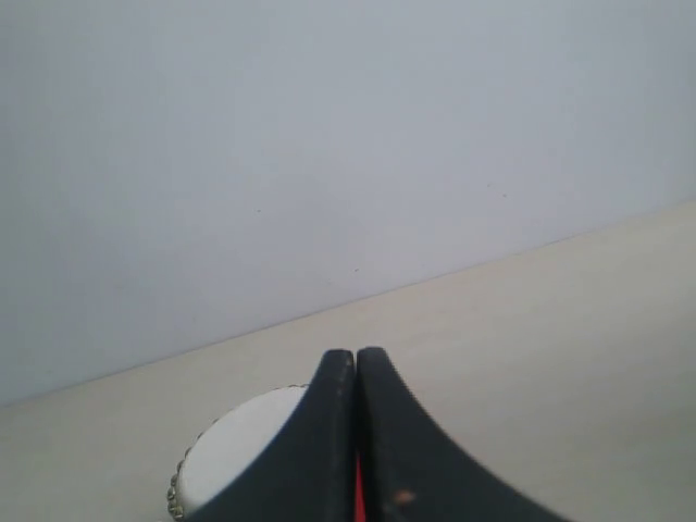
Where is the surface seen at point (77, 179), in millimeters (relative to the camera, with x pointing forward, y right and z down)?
(630, -313, -72)

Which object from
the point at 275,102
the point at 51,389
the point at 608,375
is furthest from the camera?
the point at 51,389

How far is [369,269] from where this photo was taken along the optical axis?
2.243 ft

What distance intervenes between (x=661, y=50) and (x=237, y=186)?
49.4 cm

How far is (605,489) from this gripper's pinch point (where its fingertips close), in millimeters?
301

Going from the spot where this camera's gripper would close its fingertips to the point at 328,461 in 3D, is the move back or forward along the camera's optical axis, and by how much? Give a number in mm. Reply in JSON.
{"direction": "back", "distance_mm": 46}

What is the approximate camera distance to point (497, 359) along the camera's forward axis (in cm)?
50.1

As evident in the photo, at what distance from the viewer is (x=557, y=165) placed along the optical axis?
0.635 meters

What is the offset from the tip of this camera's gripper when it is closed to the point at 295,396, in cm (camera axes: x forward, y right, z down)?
(23.4, -3.5, 6.8)

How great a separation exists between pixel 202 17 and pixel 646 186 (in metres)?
0.543

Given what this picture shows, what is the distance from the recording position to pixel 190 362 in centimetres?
70.8

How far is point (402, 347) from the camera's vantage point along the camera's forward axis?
573mm

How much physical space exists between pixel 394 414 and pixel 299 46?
54.6 cm

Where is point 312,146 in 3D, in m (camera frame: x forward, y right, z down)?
(0.619, -0.039, -0.110)

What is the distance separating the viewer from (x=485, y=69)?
59.0 centimetres

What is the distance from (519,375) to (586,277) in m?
0.173

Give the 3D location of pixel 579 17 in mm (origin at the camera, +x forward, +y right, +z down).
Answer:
(571, 246, -236)

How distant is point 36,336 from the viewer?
71.2 cm

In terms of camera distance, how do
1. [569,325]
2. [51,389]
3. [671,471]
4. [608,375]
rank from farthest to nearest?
[51,389] > [569,325] > [608,375] > [671,471]

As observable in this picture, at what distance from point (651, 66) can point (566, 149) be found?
0.121 meters

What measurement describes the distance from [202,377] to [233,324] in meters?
0.082

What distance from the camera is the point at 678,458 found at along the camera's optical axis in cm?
34.6

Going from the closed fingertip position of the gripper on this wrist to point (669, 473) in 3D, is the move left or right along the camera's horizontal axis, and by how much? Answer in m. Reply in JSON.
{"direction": "right", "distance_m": 0.201}

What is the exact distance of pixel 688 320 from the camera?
18.32 inches

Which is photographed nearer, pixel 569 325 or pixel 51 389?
pixel 569 325

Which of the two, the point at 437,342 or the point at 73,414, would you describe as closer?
the point at 437,342

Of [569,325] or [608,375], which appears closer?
[608,375]
